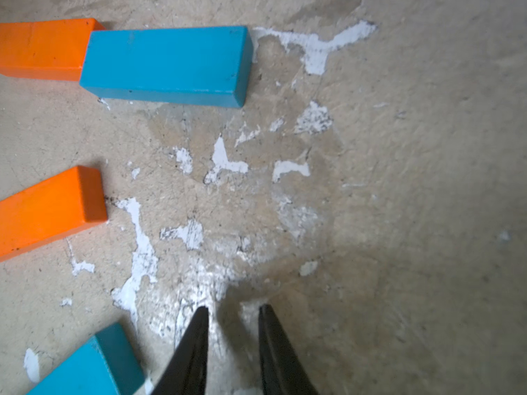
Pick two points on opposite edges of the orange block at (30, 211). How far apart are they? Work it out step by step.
Actual size ≈ 3.1 cm
Edges: (22, 191), (43, 244)
Size in the image = √((43 − 22)² + (244 − 191)²) = 57 px
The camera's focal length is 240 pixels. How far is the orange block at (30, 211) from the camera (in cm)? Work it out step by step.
Depth = focal length × actual size / size in the image = 240 × 3.1 / 57 = 13.1 cm
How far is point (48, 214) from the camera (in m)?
0.122
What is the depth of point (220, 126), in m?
0.115
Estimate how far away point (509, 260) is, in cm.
7.9
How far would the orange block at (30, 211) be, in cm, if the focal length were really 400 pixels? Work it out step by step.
Depth = focal length × actual size / size in the image = 400 × 3.1 / 57 = 21.8 cm
